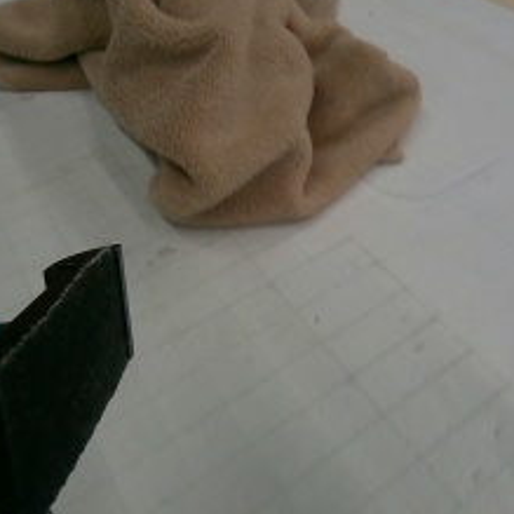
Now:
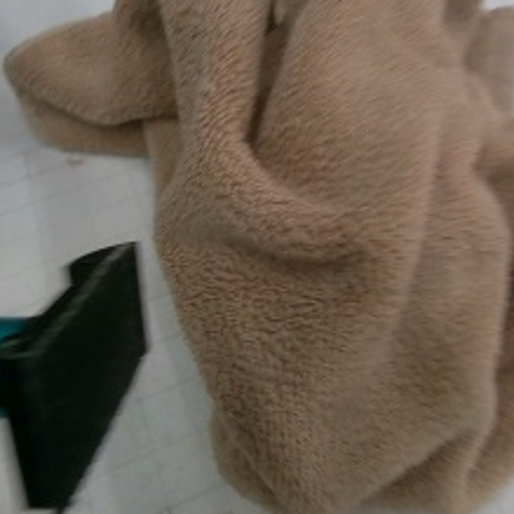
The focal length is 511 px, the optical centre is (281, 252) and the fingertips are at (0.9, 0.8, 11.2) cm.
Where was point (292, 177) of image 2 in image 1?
[177, 23]
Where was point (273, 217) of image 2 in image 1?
[169, 28]
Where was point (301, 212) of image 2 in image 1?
[184, 25]
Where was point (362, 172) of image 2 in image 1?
[213, 15]
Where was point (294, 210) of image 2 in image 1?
[180, 25]
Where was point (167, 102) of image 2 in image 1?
[96, 36]
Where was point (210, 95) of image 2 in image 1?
out of view
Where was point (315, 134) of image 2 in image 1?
out of view
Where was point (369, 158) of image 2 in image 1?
[217, 3]
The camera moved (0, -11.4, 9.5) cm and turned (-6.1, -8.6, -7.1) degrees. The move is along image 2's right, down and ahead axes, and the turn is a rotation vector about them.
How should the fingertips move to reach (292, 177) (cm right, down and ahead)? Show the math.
In image 1: (177, 23)
Lens distortion: small
Without the rotation = (177, 23) rotated by (6.1, 8.6, 7.1) degrees = (285, -49)
Shift in y = -49 - 177 = -226 px
Pixels from centre = -49 - 252 = -301 px
Depth = (focal length · move down - pixels from centre · move ahead) / shift = (511 · (-11.4) - (-301) · 9.5) / (-226) = (-5825.4 - (-2859.5)) / (-226) = -2965.9 / (-226) = 13.1 cm
Right of the camera = (x - centre x) · depth / focal length = (292 - 281) · 13.1 / 511 = 0.3 cm
Down from the camera = (y - centre y) · depth / focal length = (177 - 252) · 13.1 / 511 = -1.9 cm
From the fingertips = (right, down, depth) - fingertips = (0.3, -1.9, 13.1) - (0.9, 0.8, 11.2) = (-0.6, -2.7, 1.9) cm
Would closing now pinch that exact spot? no
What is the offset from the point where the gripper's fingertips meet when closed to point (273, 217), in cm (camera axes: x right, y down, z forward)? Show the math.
In image 1: (169, 28)
Lens distortion: small
Without the rotation = (169, 28) rotated by (6.1, 8.6, 7.1) degrees = (276, -44)
Shift in y = -44 - 217 = -261 px
Pixels from centre = -44 - 252 = -296 px
Depth = (focal length · move down - pixels from centre · move ahead) / shift = (511 · (-11.4) - (-296) · 9.5) / (-261) = (-5825.4 - (-2812)) / (-261) = -3013.4 / (-261) = 11.5 cm
Right of the camera = (x - centre x) · depth / focal length = (273 - 281) · 11.5 / 511 = -0.2 cm
Down from the camera = (y - centre y) · depth / focal length = (217 - 252) · 11.5 / 511 = -0.8 cm
From the fingertips = (right, down, depth) - fingertips = (-0.2, -0.8, 11.5) - (0.9, 0.8, 11.2) = (-1.1, -1.6, 0.3) cm
Would closing now pinch that exact spot? maybe
